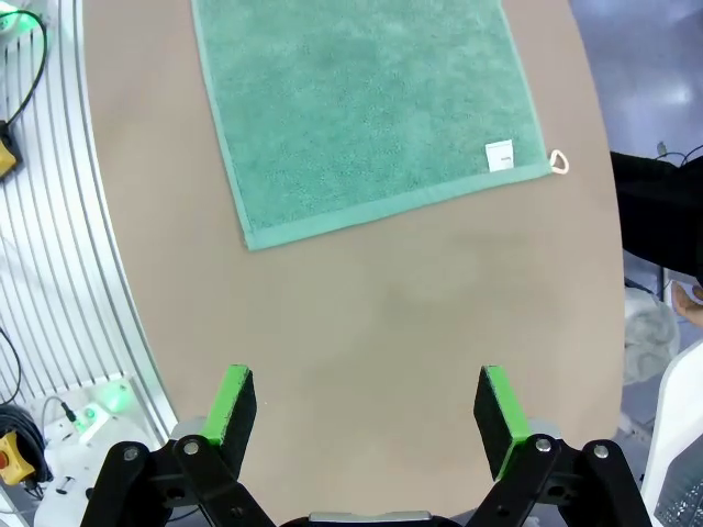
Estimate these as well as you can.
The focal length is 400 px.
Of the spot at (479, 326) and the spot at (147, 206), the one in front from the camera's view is the spot at (147, 206).
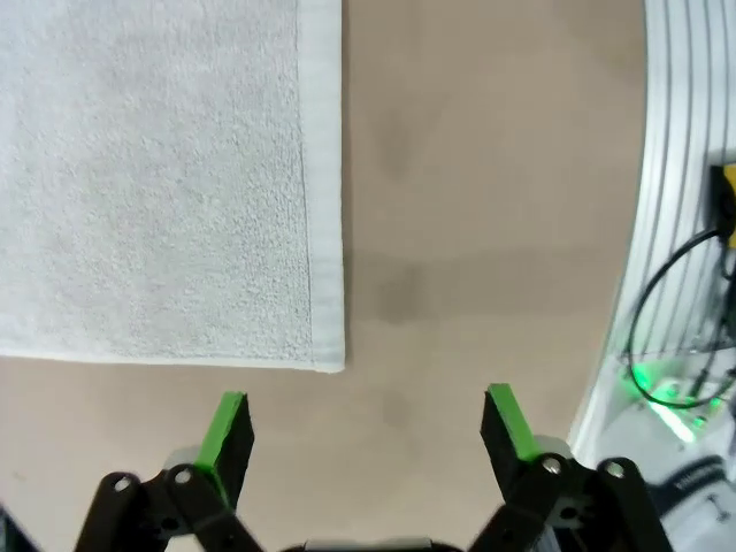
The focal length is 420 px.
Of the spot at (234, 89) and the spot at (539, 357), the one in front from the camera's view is the spot at (234, 89).
